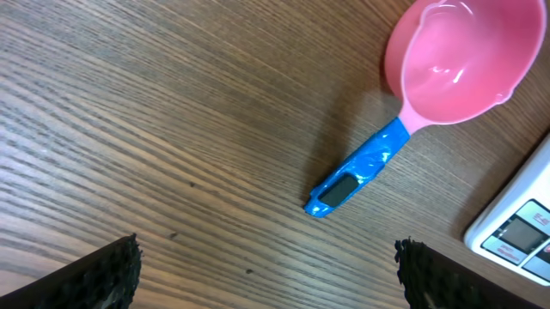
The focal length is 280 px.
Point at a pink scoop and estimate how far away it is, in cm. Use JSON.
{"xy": [465, 43], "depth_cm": 16.5}
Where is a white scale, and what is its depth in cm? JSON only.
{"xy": [507, 237], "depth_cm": 23.3}
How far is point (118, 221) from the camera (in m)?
0.17
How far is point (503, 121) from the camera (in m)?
0.21
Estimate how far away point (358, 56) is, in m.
0.17
